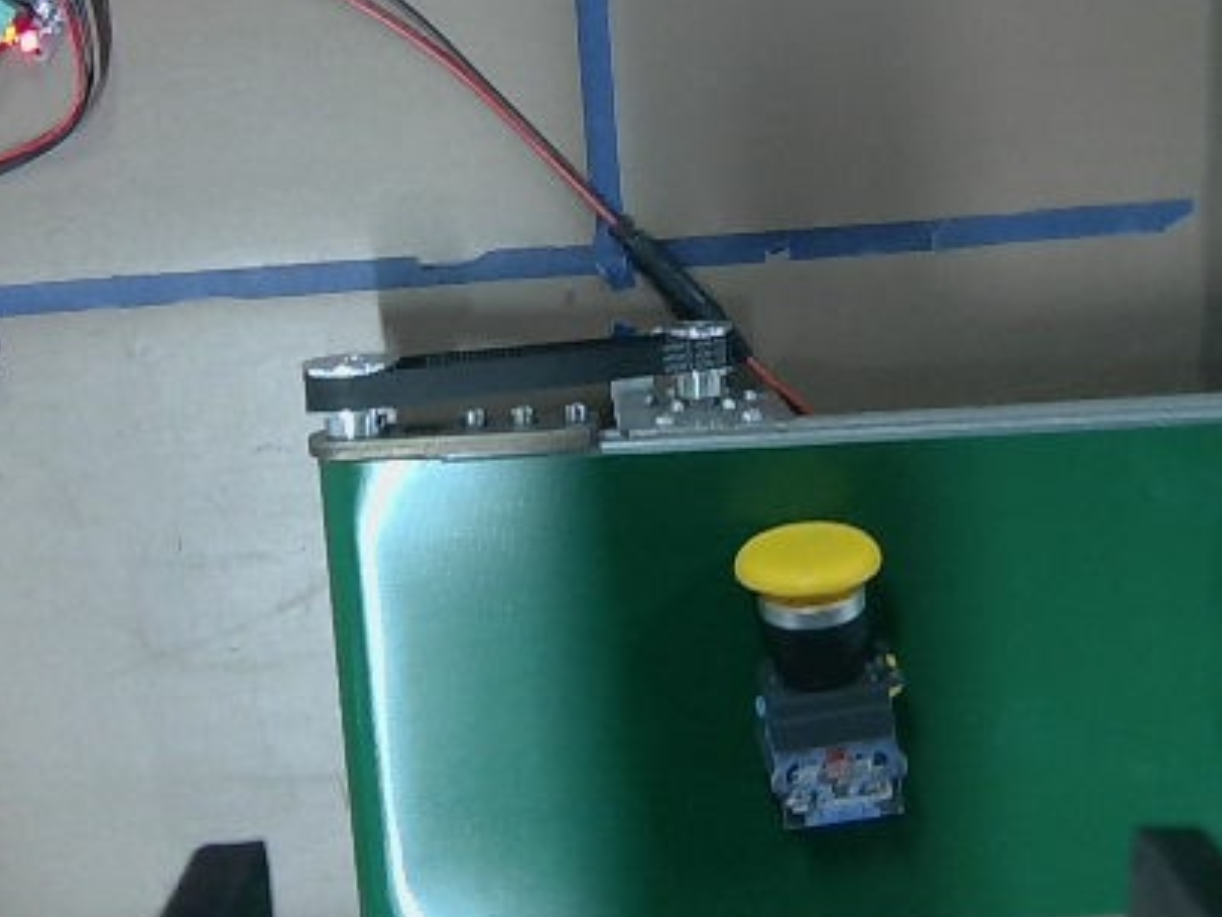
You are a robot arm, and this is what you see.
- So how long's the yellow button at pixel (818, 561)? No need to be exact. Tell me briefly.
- Maybe 4 centimeters.
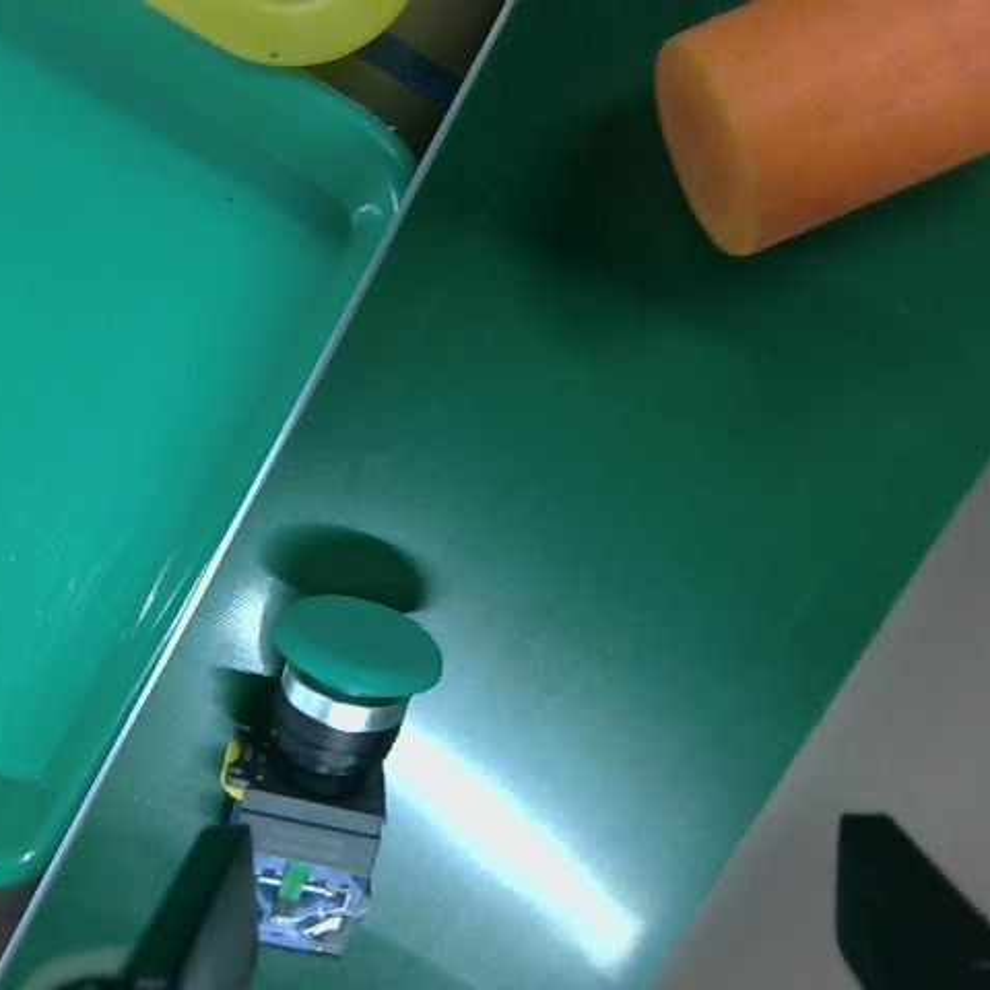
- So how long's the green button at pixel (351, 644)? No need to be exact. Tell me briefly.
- Maybe 4 centimeters.
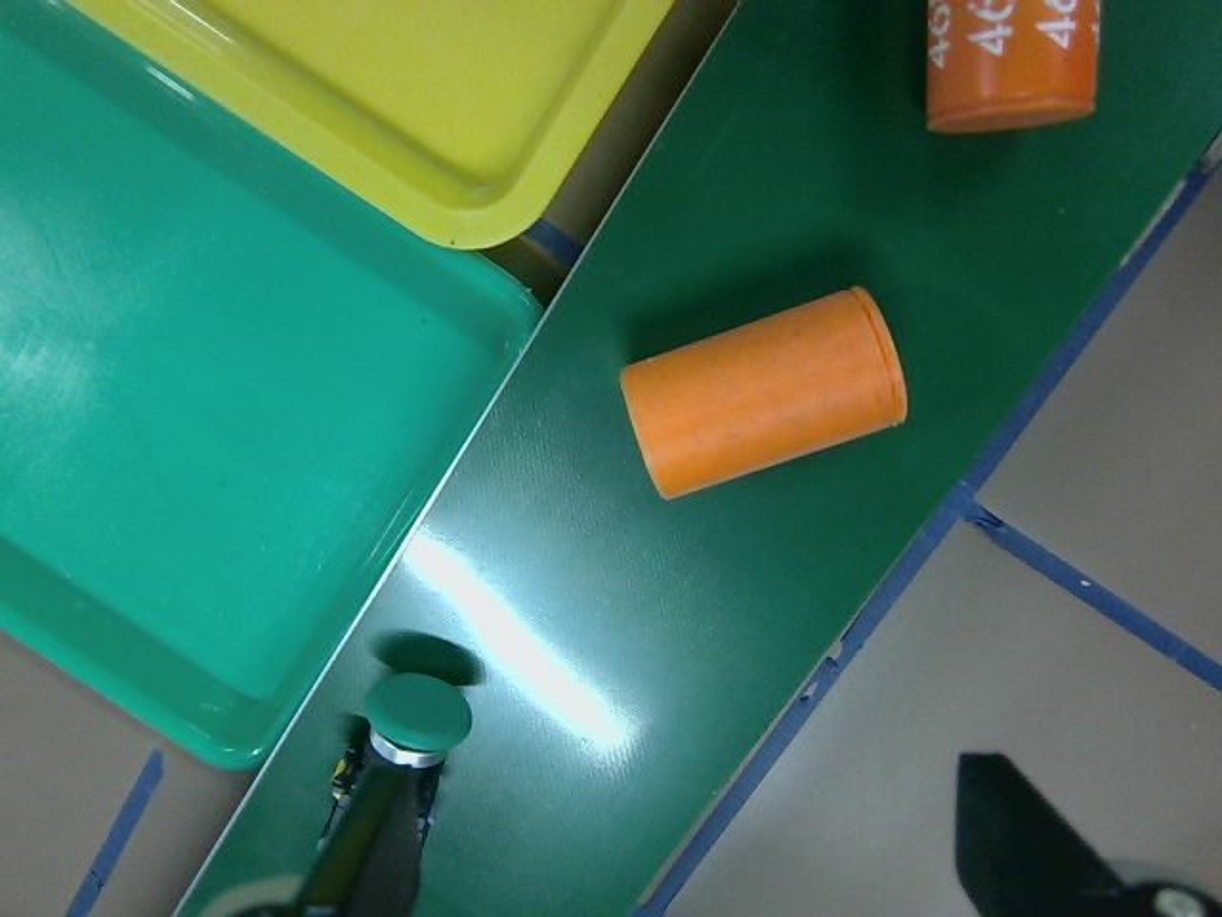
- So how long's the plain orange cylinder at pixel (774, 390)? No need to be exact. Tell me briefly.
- Maybe 8 centimeters.
